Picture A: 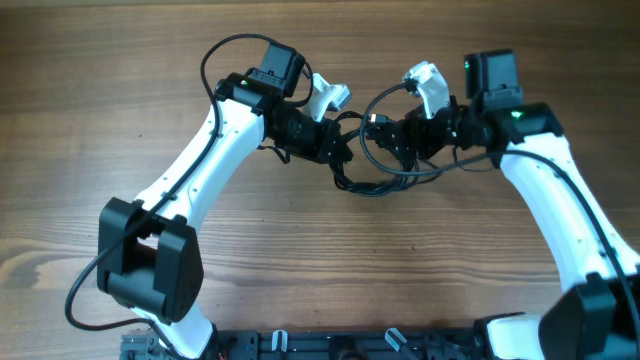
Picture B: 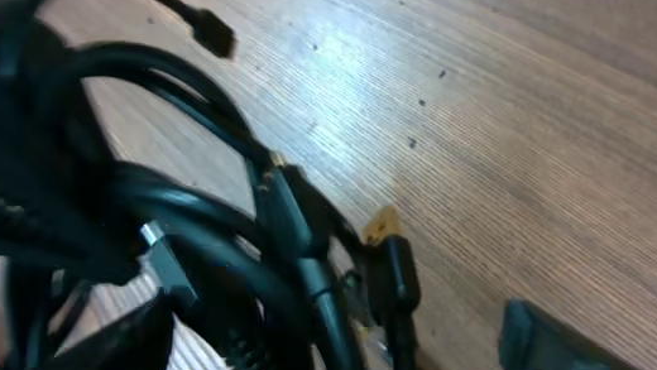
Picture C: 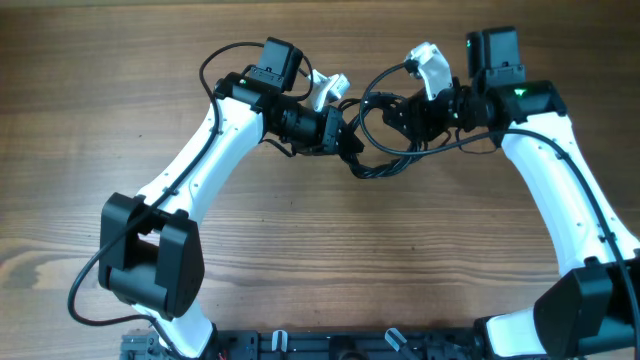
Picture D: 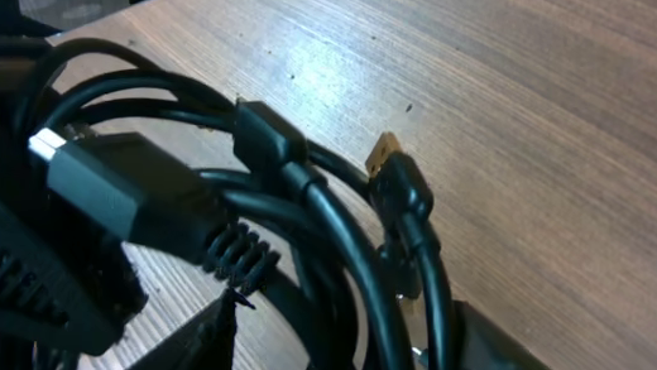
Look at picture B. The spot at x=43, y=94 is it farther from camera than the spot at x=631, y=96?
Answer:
no
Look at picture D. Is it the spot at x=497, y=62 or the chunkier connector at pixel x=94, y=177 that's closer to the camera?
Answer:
the chunkier connector at pixel x=94, y=177
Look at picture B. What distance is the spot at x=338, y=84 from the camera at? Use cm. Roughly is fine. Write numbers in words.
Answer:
thirty-two centimetres
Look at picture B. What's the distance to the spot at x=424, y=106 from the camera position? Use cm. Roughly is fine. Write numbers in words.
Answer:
twenty-nine centimetres
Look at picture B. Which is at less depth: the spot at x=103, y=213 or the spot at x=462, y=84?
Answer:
the spot at x=103, y=213
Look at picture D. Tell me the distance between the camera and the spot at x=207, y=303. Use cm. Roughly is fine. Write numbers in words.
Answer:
thirty-four centimetres
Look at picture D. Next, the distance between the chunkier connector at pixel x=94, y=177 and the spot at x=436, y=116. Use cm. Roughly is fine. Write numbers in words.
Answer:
twenty-six centimetres
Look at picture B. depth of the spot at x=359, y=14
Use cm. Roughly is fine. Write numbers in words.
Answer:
thirty-three centimetres
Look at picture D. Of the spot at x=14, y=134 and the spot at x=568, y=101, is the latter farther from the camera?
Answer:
yes
